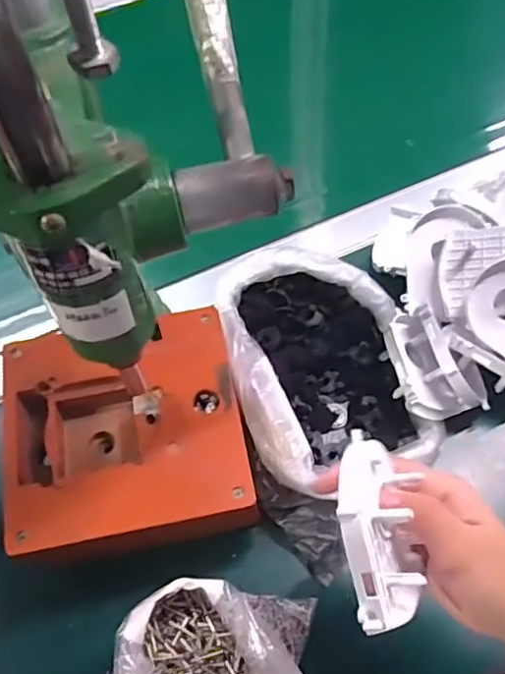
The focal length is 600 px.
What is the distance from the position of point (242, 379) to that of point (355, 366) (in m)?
0.096

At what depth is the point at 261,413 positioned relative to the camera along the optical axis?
0.404 meters

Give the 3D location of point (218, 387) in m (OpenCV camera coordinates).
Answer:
(-0.022, 0.036, 0.402)

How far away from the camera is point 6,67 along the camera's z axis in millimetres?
194

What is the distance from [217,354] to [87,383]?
0.092 m

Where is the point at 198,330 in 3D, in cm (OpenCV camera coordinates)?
(-3.6, -0.2, 42.6)

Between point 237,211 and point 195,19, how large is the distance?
3.28 inches

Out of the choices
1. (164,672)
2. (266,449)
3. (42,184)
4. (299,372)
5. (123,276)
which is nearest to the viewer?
(42,184)

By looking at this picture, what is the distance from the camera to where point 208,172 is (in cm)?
27.9

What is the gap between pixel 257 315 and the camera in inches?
18.70

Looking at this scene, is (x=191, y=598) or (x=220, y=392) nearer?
(x=191, y=598)

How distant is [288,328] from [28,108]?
292 mm

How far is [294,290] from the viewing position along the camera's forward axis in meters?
0.482

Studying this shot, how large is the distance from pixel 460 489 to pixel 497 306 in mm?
187

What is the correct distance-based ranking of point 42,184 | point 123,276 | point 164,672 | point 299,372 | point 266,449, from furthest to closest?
1. point 299,372
2. point 266,449
3. point 164,672
4. point 123,276
5. point 42,184

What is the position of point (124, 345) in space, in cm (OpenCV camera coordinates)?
(-6.3, 0.6, 30.7)

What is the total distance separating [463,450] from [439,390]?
5.2 centimetres

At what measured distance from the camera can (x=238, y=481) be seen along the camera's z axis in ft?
1.193

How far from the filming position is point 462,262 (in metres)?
0.459

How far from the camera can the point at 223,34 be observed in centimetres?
28.7

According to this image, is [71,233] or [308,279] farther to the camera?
[308,279]

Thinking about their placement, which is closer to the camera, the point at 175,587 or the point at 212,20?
the point at 212,20

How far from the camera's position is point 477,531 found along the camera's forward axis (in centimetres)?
27.5
